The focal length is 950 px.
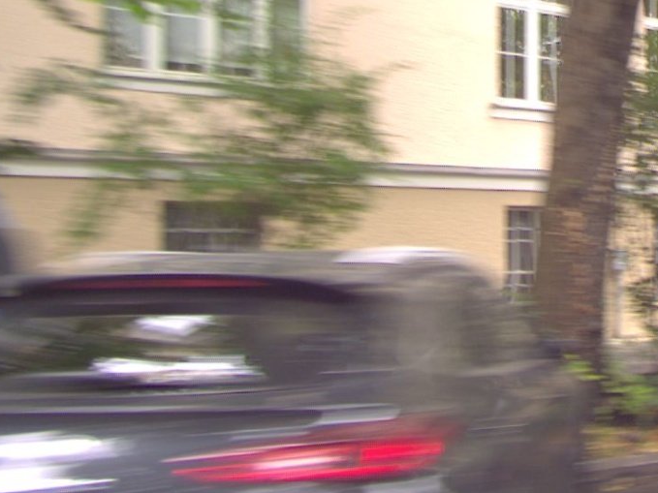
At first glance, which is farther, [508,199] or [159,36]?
[508,199]

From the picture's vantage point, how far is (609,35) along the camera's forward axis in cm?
730

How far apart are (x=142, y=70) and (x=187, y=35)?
1051mm

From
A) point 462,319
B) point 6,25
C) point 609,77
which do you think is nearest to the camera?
point 462,319

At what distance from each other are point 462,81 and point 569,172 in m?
6.49

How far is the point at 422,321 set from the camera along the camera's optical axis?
2.89m

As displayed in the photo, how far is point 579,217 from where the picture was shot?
7.42m

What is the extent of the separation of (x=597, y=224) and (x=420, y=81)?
6.45 m

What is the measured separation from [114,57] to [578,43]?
22.3ft

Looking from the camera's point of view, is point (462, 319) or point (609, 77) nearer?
point (462, 319)

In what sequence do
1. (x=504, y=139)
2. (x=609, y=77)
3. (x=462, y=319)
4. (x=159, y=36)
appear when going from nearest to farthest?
(x=462, y=319) < (x=609, y=77) < (x=159, y=36) < (x=504, y=139)

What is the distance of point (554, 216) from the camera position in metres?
7.50

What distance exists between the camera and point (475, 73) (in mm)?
13735

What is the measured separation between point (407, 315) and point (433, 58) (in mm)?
11131

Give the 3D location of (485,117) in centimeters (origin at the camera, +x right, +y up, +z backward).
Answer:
(226, 181, -1379)

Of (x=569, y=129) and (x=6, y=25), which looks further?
(x=6, y=25)

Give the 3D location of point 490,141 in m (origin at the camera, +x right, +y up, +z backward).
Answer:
(2.34, 1.46, -13.80)

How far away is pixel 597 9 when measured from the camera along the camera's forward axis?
728 centimetres

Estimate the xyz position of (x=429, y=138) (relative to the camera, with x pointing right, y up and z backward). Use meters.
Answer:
(1.43, 1.46, -13.52)

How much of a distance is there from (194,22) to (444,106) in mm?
3429

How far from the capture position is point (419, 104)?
44.2 feet

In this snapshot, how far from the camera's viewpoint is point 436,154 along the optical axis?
1355 centimetres

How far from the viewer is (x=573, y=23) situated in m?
7.33
